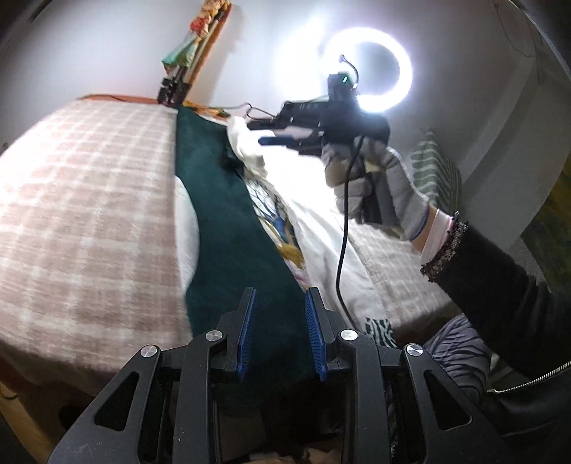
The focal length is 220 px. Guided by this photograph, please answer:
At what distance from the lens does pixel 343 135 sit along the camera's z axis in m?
0.148

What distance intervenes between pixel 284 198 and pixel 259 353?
236 mm

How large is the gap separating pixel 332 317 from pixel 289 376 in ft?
0.338

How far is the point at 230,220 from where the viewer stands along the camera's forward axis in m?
0.241

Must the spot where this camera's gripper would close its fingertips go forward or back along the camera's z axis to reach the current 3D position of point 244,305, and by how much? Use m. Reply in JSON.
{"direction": "back", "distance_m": 0.034}

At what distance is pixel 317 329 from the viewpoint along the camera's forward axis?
0.083 metres

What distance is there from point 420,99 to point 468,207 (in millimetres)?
764

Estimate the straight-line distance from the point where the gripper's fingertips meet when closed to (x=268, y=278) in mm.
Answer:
83

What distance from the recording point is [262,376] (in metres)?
0.144

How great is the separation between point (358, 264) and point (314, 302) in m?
0.229

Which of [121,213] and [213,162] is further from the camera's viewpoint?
[213,162]

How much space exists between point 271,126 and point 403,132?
0.810 m

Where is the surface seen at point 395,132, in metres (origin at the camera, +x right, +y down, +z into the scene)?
(0.447, -0.414, 0.724)

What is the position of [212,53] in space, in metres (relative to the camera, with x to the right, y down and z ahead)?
(-0.179, -0.471, 0.399)

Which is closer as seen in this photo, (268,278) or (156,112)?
(268,278)

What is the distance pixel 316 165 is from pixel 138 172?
1.472 feet

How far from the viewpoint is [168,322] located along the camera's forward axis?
13.8 centimetres

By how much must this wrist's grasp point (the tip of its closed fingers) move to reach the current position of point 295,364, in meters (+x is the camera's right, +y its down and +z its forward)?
(0.011, 0.072, 0.034)

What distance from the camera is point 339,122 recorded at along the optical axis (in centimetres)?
14.4

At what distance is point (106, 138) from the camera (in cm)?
23.2

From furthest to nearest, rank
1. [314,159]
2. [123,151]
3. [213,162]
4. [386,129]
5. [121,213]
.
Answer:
[314,159] > [213,162] > [123,151] > [121,213] > [386,129]

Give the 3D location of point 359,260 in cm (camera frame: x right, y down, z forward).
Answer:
(11.6, 3.4, 31.8)

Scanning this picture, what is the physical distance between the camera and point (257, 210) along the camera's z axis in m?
0.292

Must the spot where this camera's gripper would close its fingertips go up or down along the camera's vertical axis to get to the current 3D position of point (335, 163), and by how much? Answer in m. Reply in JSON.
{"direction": "up", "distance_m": 0.092}

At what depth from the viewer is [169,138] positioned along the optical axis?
31.4cm

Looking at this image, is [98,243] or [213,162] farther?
[213,162]

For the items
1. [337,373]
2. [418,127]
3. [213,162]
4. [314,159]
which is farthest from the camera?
[418,127]
